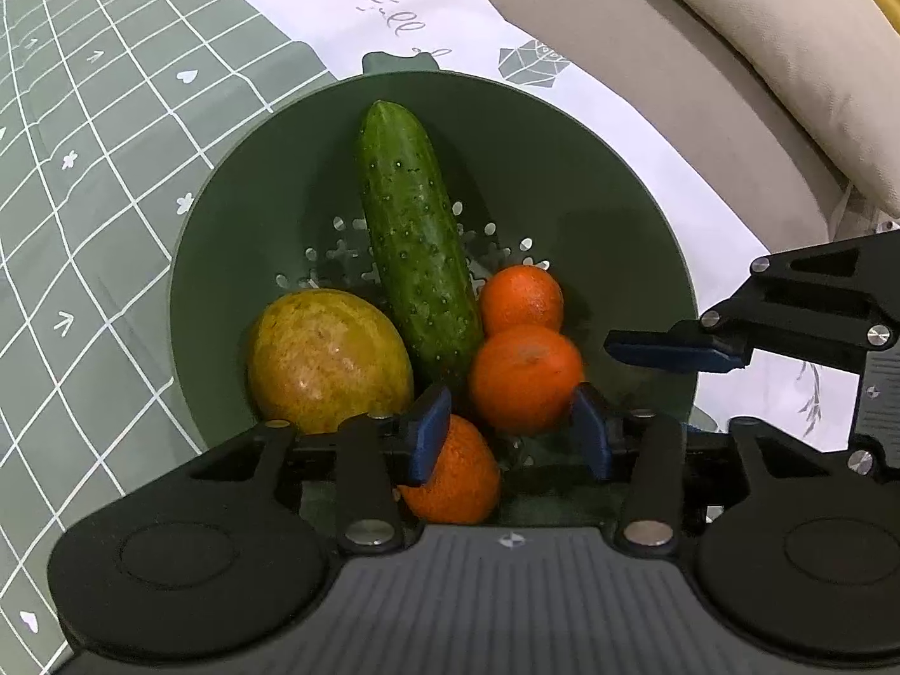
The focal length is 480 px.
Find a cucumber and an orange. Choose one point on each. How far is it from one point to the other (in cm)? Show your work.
Cucumber: at (407, 208), depth ~ 18.3 cm
Orange: at (527, 372), depth ~ 15.0 cm
Offset in the image plane ~ 7.4 cm
Depth offset = 18.3 - 15.0 = 3.3 cm
Distance = sqrt(offset in the image plane**2 + depth offset**2) = sqrt(7.4**2 + 3.3**2) = 8.1 cm
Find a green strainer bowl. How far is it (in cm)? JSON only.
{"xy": [538, 191], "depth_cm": 22.7}
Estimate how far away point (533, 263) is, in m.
0.252
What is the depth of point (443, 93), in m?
0.194
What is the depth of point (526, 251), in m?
0.251
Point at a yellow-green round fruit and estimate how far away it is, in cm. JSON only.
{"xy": [326, 360], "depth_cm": 15.1}
